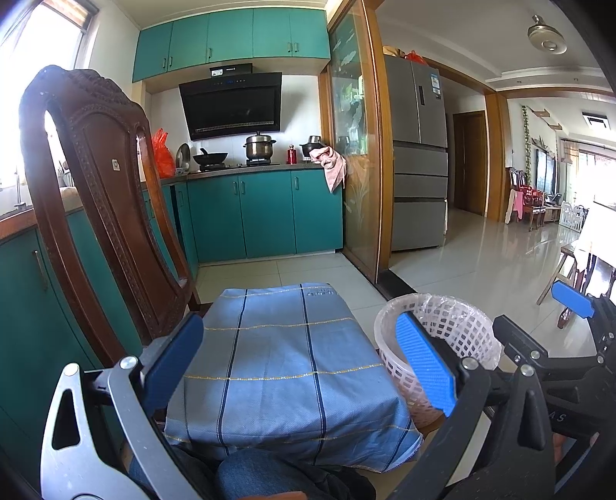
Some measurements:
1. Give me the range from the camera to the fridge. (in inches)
69.0in
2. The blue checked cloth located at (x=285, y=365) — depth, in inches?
16.2in
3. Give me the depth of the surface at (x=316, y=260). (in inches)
78.2in
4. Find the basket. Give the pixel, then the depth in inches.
(x=454, y=331), 18.3in
